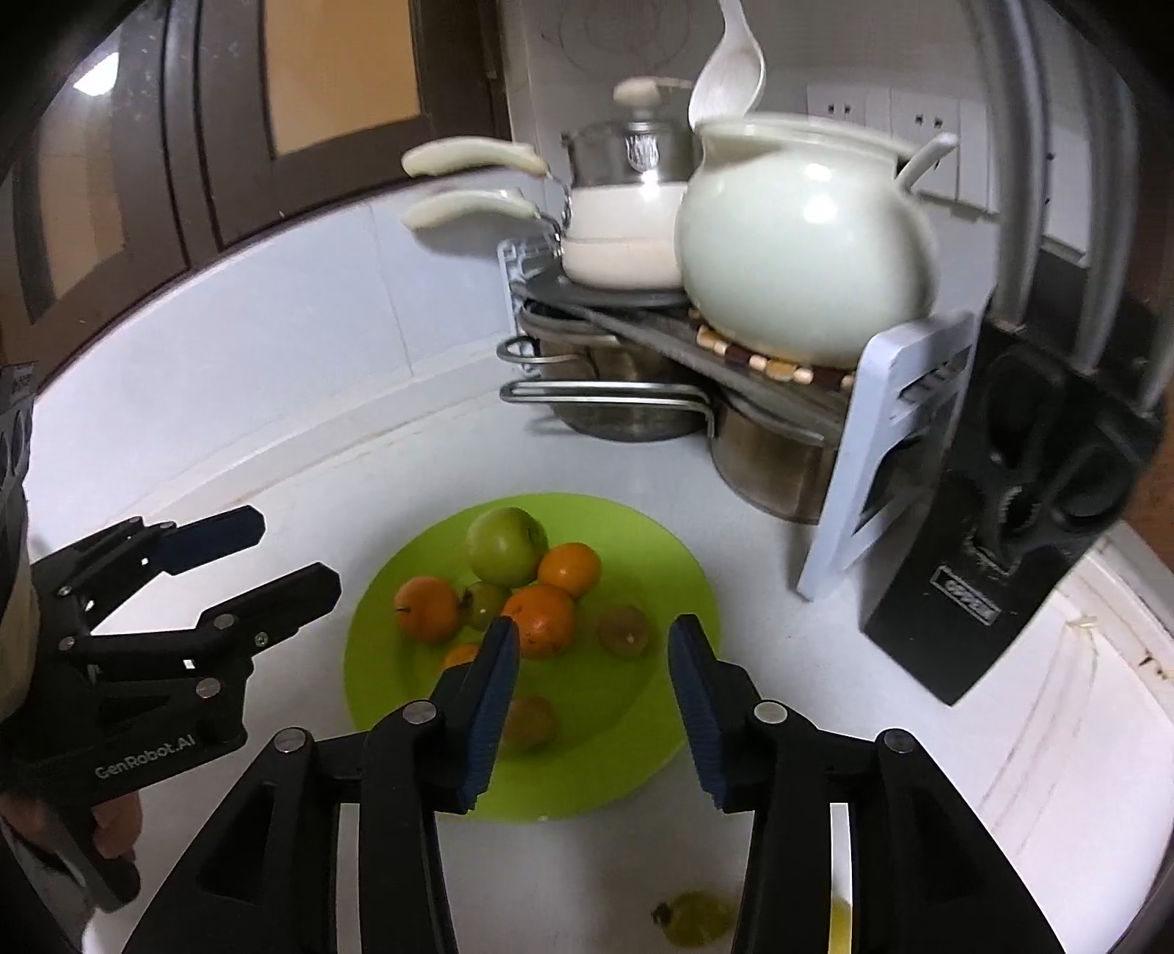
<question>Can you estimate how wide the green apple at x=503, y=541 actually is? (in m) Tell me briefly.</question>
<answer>0.049 meters or so.</answer>
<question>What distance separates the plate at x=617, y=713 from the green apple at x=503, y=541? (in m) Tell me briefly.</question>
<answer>About 0.117 meters.</answer>
